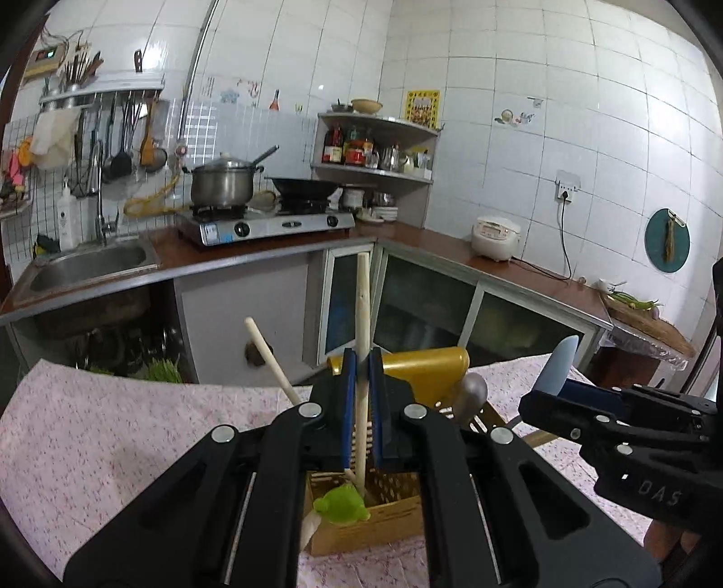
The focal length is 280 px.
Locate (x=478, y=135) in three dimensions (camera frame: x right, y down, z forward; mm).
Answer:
(692, -901, 1360)

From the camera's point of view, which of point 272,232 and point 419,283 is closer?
point 272,232

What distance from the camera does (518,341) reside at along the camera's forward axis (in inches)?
39.37

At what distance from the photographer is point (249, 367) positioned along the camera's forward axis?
1041 mm

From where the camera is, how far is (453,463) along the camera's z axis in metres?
0.056

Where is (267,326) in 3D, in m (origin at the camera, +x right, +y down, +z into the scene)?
(-0.371, 0.150, 1.063)

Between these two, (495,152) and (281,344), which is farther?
(495,152)

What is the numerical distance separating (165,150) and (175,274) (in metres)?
0.667

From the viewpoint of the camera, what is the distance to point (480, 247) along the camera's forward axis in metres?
1.209

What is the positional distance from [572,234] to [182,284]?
1737mm

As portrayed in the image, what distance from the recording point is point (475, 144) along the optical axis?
1.391m

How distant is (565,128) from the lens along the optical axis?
1.018m

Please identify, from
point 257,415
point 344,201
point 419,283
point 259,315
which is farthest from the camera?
point 344,201

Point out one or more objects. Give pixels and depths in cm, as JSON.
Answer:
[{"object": "wooden stick", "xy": [362, 308], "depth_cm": 12.4}, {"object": "holder", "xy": [384, 519], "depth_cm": 12.9}, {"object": "green utensil", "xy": [341, 504], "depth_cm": 8.8}, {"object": "metal spoon", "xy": [470, 393], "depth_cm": 19.3}]

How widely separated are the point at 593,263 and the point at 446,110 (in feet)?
4.126

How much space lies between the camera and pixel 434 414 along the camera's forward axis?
76 mm

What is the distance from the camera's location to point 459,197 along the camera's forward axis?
1546 millimetres

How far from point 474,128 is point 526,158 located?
360 millimetres
